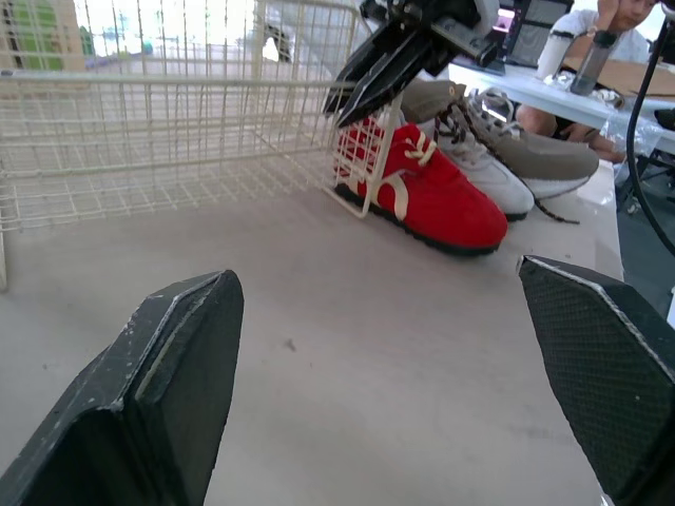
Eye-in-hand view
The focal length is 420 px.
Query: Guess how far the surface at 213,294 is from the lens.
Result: 8 cm
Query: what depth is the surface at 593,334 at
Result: 7 cm
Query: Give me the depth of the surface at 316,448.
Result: 17 cm
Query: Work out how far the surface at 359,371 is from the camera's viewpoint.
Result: 21 cm
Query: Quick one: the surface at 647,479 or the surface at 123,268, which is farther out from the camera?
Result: The surface at 123,268
